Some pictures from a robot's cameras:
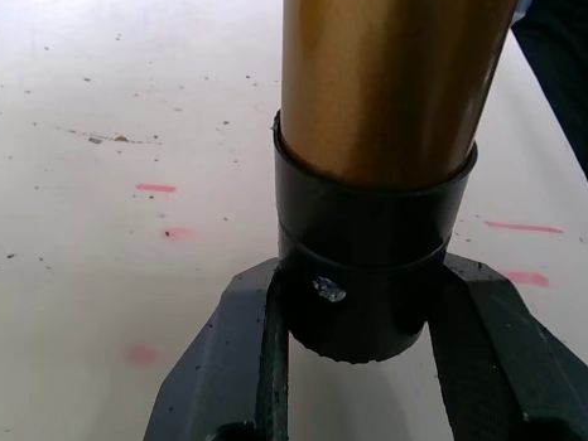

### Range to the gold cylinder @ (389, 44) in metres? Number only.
0.055

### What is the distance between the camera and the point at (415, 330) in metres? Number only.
0.089

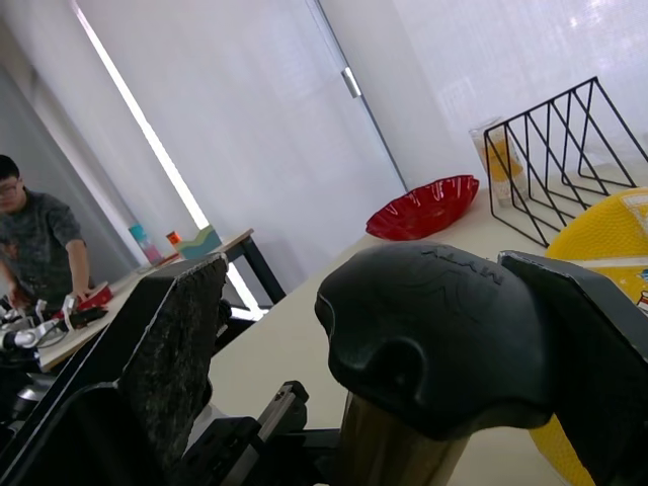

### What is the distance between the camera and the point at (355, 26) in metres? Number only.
0.935

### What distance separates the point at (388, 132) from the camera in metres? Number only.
1.011

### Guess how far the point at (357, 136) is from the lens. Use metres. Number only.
1.089

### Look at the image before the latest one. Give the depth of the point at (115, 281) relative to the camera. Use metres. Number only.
0.119

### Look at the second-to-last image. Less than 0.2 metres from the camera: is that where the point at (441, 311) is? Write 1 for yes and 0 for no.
1

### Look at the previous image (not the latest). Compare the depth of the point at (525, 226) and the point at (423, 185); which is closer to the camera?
point at (423, 185)

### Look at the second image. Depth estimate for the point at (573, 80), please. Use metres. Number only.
0.660

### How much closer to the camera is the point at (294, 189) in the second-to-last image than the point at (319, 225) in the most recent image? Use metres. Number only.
1.324

